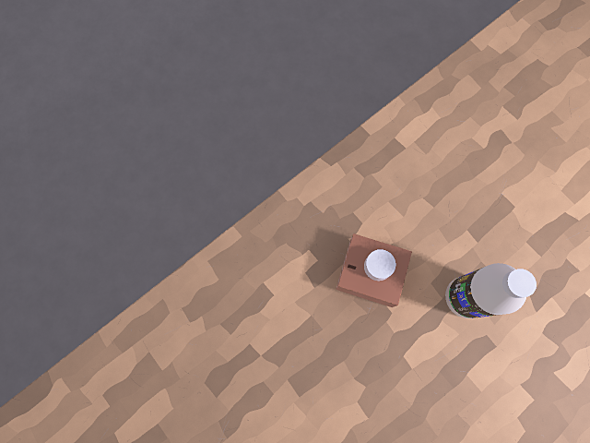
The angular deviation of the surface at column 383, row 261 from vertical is 90 degrees.
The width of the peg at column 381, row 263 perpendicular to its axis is 3.8 cm.
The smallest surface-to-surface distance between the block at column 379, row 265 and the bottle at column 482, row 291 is 6.7 cm.
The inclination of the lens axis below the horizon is 75 degrees.
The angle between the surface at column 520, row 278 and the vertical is 90 degrees.
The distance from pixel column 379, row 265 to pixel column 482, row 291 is 12.8 cm.
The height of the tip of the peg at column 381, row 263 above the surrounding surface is 2.4 cm.
